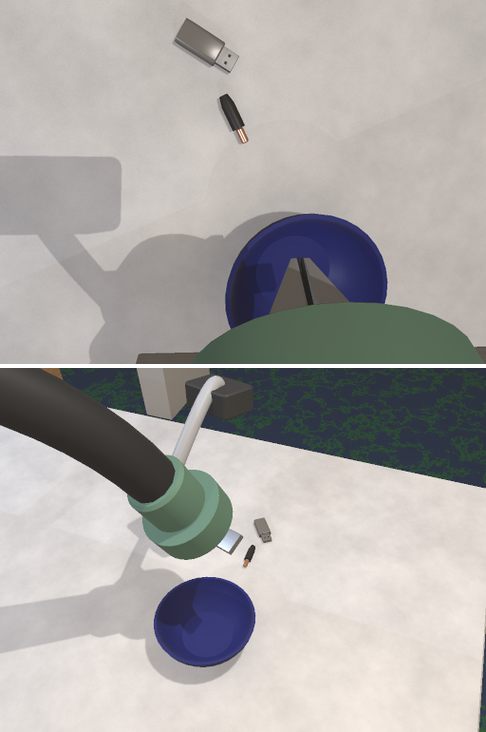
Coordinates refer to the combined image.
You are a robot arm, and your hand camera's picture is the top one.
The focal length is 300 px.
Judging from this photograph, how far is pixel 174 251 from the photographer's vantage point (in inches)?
8.76

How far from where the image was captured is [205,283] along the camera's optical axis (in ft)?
0.75

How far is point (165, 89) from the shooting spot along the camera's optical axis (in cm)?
20.4

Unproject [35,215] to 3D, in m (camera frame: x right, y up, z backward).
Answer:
(-0.142, -0.023, -0.205)

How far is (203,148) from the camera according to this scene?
214 millimetres

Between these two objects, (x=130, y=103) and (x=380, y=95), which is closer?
(x=130, y=103)

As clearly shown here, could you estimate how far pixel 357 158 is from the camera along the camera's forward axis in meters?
0.23

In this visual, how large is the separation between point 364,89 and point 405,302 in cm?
18.2

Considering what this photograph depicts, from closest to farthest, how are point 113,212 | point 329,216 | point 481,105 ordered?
point 329,216
point 113,212
point 481,105

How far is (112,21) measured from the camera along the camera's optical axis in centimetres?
19.3

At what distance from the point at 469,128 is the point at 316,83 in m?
0.13

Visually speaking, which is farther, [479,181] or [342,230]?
[479,181]

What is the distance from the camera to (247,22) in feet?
0.67

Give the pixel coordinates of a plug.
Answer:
(233,117)

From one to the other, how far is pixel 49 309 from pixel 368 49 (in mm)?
299

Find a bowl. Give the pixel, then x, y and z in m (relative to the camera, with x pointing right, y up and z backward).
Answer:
[305,240], at (0.048, -0.045, -0.230)

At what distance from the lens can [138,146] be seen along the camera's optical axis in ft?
0.68

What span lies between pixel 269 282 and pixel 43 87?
20.8 cm

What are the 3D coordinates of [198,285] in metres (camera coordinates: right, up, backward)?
(-0.034, -0.079, -0.229)
